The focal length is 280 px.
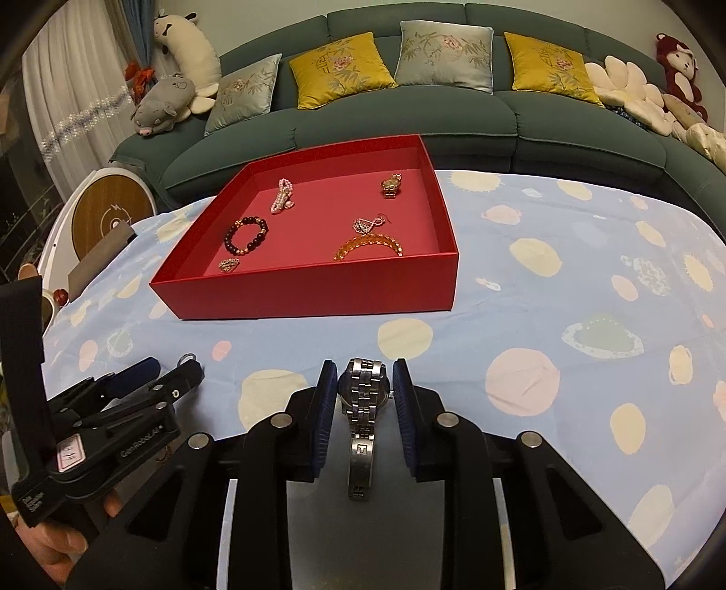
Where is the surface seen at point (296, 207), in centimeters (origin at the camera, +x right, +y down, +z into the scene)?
(-7.9, -10.3, 31.4)

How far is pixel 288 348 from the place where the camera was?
18.4 centimetres

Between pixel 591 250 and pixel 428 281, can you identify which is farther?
pixel 591 250

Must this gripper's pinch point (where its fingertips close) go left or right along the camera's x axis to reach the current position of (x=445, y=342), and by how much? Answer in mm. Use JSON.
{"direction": "right", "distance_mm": 50}

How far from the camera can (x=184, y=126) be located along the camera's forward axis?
1.01 meters

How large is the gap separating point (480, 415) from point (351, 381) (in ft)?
0.24

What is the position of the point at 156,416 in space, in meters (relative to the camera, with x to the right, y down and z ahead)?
(-0.101, 0.060, 0.099)

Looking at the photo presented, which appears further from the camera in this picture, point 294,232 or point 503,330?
point 294,232

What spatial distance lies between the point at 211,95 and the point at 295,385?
5.530ft

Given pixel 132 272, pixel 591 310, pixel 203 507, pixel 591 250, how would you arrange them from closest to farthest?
pixel 203 507 < pixel 591 310 < pixel 591 250 < pixel 132 272

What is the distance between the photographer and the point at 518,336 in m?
0.16

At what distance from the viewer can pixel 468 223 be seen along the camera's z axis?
0.24 m

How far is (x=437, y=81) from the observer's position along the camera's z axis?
0.86 meters

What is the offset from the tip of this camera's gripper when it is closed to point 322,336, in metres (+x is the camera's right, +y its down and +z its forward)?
(-0.028, -0.008, 0.057)

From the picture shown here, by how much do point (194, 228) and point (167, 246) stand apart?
0.15 metres

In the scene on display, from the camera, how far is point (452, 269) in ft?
0.50

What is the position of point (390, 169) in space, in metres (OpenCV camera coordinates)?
(0.036, -0.162, 0.338)

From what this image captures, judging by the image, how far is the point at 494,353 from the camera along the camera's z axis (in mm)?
154

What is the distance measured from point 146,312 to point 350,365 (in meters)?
0.27

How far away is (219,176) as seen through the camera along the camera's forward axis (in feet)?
2.91

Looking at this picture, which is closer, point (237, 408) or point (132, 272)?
point (237, 408)

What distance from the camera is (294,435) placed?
75mm

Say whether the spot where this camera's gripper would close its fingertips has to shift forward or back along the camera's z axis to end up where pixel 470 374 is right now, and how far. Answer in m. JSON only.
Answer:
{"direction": "forward", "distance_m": 0.019}

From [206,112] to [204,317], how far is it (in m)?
1.49

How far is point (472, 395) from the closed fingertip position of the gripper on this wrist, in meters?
0.06

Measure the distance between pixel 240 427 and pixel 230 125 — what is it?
1344 mm

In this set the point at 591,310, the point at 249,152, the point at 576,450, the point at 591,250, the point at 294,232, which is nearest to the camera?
the point at 576,450
